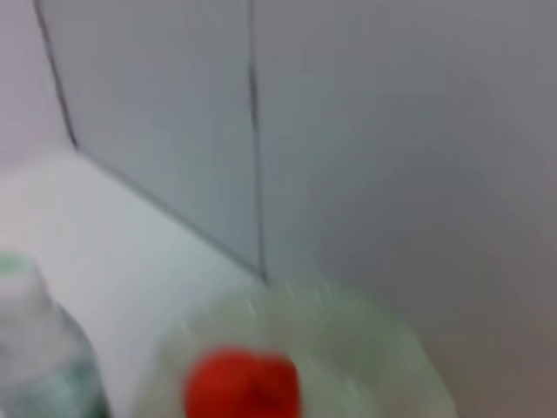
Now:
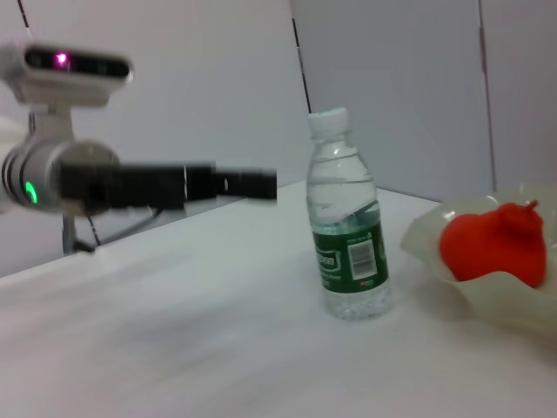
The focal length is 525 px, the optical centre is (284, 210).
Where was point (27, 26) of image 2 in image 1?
out of view
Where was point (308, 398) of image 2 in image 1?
out of view
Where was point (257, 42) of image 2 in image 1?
out of view
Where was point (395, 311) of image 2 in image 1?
out of view
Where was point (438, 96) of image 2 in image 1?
[209, 136]
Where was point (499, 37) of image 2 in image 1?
[276, 106]
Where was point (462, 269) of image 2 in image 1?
out of view
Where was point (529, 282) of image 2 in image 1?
out of view
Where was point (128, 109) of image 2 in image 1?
out of view
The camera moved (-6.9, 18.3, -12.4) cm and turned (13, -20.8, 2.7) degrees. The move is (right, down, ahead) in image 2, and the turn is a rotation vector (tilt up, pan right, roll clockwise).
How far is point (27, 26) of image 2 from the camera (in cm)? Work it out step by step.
In image 1: out of view, so can't triangulate
Estimated depth ~ 72.4 cm
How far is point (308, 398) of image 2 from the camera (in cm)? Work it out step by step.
In image 1: out of view, so can't triangulate
Estimated depth ~ 37.0 cm
